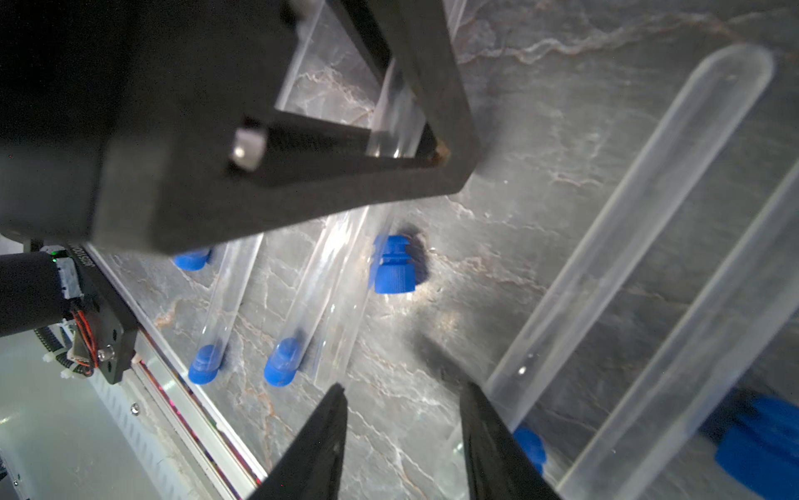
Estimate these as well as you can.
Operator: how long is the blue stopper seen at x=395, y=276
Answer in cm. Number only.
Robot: 2.2
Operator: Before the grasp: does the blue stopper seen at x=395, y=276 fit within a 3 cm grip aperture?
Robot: Yep.
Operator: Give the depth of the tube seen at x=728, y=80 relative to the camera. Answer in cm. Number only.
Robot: 7.1
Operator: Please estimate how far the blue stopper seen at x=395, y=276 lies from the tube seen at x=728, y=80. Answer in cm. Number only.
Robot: 10.4
